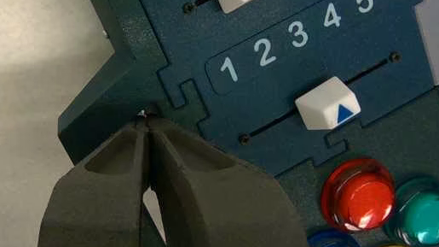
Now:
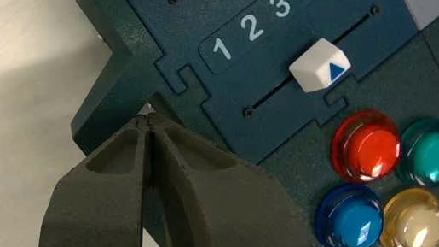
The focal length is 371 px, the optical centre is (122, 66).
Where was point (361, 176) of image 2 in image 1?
moved
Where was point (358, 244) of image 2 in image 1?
out of view
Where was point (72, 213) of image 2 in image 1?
on the gripper
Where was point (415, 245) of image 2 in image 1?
out of view
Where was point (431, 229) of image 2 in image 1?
out of view
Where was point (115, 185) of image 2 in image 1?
on the gripper
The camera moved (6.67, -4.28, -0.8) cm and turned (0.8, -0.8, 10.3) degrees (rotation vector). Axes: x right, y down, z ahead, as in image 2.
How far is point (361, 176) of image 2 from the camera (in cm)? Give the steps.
Match in image 1: it moved, so can't triangulate
Estimated depth ≈ 15.2 cm
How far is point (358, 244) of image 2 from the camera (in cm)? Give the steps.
Match in image 1: out of view, so can't triangulate
Estimated depth ≈ 15.2 cm
